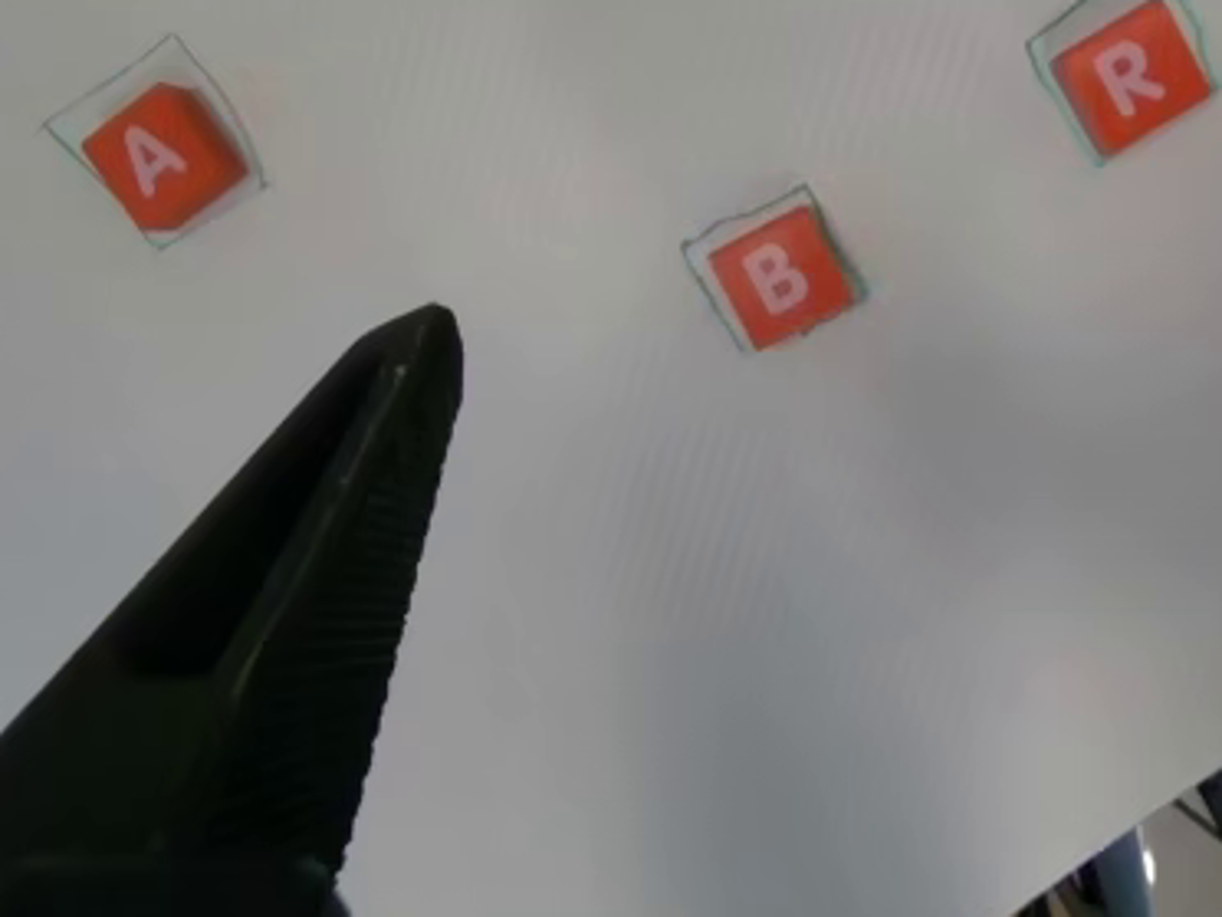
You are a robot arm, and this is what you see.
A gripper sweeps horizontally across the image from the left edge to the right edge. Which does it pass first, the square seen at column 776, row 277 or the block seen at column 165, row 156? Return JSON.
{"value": "the block"}

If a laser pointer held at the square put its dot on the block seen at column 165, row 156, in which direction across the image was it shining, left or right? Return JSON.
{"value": "left"}

